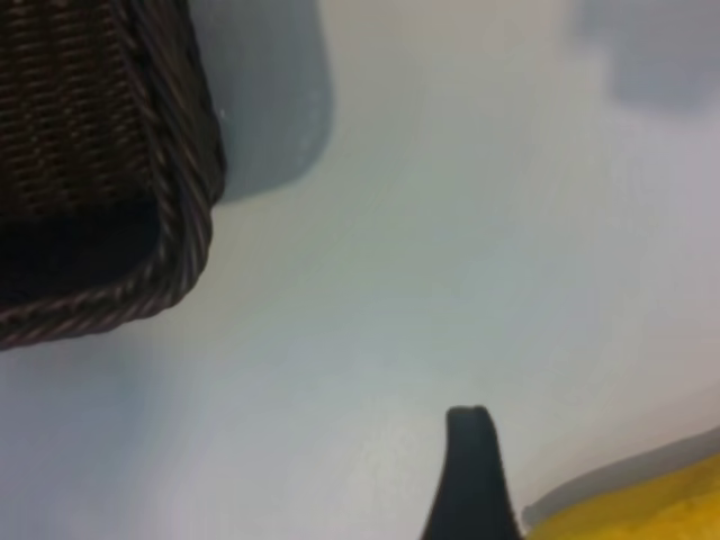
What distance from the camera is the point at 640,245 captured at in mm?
230

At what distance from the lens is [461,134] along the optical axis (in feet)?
0.784

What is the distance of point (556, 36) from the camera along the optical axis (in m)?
0.230

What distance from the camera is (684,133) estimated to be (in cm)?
22.4

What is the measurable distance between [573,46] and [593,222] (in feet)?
0.228

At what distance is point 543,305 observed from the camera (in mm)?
237

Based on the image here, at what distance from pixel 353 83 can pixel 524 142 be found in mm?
75

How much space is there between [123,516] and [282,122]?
0.646ft

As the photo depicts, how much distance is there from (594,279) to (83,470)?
0.807ft

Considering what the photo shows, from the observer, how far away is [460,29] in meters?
0.236

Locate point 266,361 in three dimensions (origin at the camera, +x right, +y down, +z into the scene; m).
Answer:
(-0.044, 0.047, 0.259)

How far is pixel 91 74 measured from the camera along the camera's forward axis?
0.253 m

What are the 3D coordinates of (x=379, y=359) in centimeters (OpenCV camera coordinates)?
(0.7, 4.4, 25.0)

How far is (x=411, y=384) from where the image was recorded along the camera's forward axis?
9.75 inches

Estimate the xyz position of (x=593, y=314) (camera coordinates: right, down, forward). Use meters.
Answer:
(0.093, 0.023, 0.234)

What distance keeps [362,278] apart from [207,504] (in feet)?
0.415

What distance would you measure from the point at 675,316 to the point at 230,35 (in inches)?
8.61

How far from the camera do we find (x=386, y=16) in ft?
0.791
